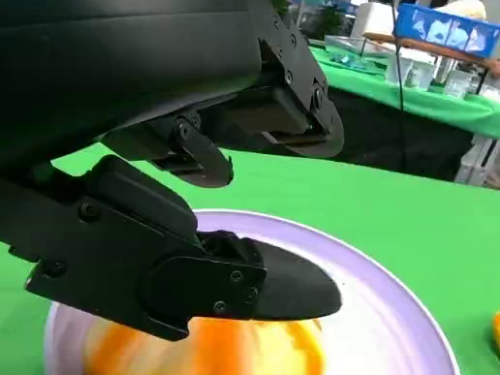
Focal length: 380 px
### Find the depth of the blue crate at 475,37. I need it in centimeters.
Close to 82.9 centimeters.

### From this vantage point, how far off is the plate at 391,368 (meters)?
0.199 meters, roughly.

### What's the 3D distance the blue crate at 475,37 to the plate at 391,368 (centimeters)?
approx 85.3 centimeters

